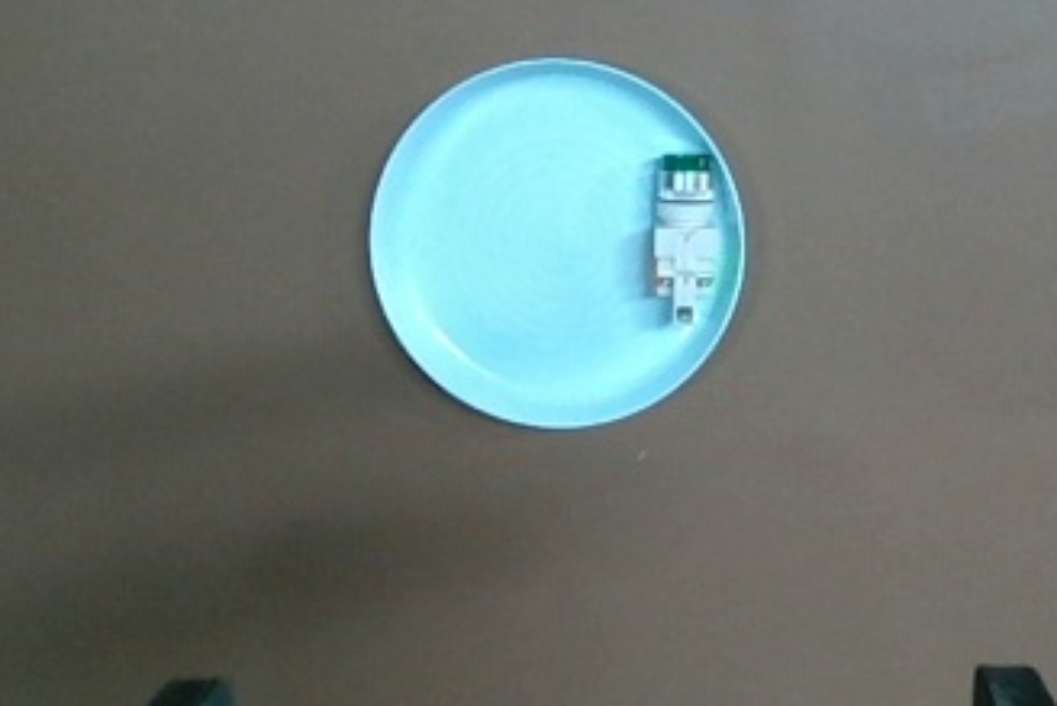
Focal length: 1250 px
The blue plate @ (510, 207) has a width of 184 mm.
The camera sees the blue plate @ (510, 207) at a depth of 627 mm.
